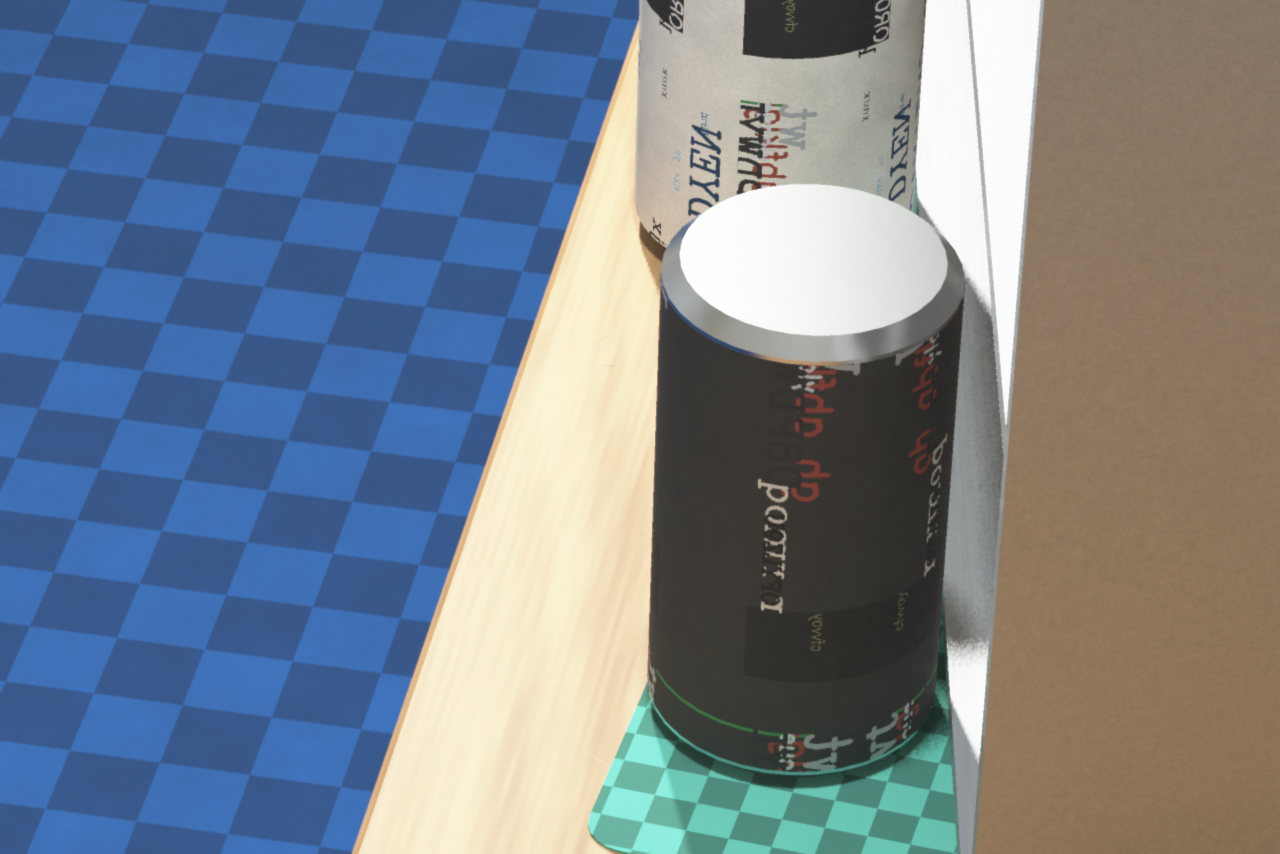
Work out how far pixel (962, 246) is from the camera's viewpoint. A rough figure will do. 55 inches.
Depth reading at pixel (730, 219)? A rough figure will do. 47 inches.
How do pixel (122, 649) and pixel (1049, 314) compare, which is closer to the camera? Pixel (1049, 314).
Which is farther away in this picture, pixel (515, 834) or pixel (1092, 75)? Pixel (515, 834).
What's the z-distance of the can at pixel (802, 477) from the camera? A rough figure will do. 46 inches.
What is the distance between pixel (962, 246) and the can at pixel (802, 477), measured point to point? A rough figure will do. 9 inches.
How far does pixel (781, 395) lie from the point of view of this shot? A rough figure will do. 46 inches.
